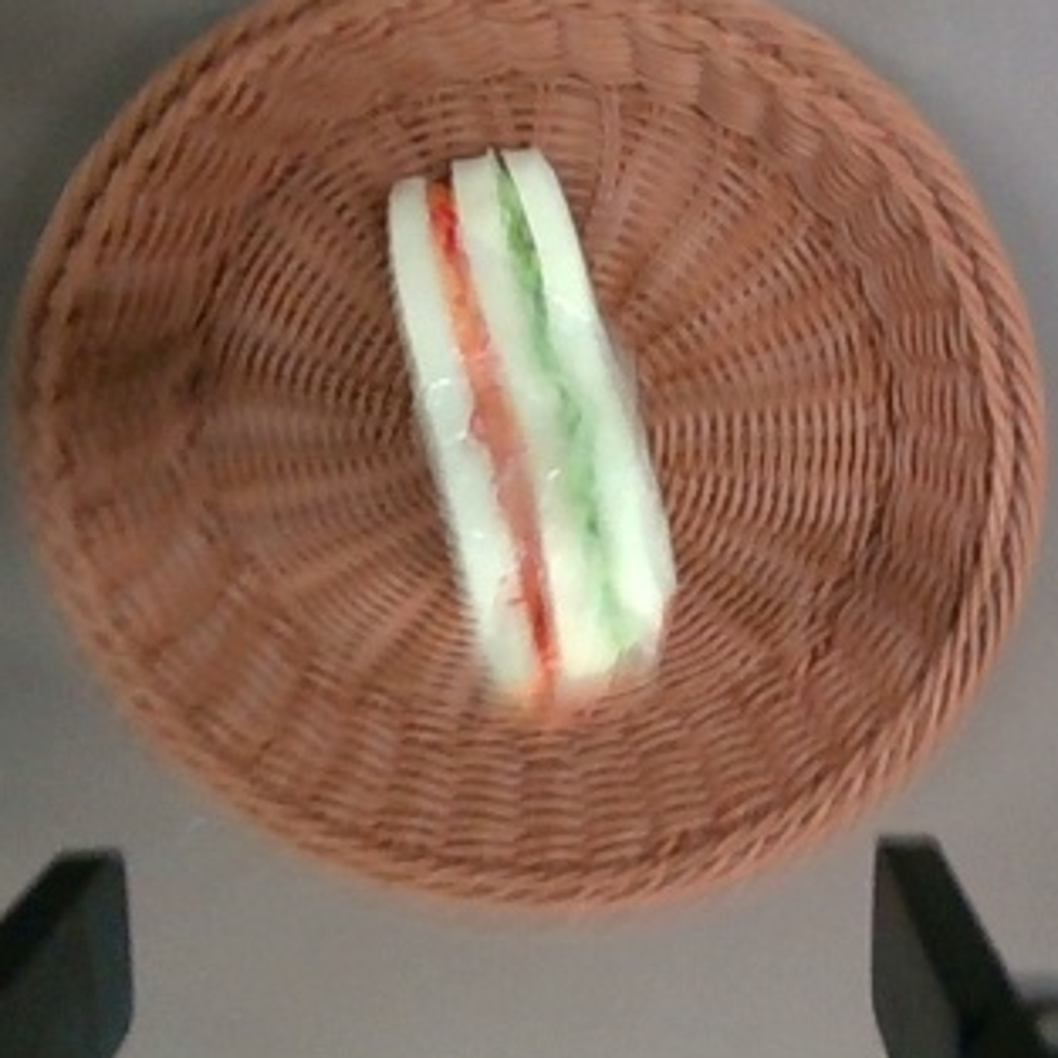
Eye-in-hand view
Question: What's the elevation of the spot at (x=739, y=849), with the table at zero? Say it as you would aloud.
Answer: Fifty-eight millimetres

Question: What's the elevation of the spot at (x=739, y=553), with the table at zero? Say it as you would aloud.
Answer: Seventeen millimetres

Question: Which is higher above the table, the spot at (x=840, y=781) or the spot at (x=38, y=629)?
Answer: The spot at (x=840, y=781)

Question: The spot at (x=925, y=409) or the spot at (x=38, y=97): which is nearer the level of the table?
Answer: The spot at (x=38, y=97)

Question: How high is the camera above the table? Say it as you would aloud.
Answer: Four hundred three millimetres

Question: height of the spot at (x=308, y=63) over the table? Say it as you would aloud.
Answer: Forty-three millimetres

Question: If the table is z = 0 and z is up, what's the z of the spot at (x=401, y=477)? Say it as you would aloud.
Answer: Eighteen millimetres

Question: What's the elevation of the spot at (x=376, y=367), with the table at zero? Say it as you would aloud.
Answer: Twenty-one millimetres

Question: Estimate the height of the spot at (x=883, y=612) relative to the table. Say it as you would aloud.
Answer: Thirty-one millimetres

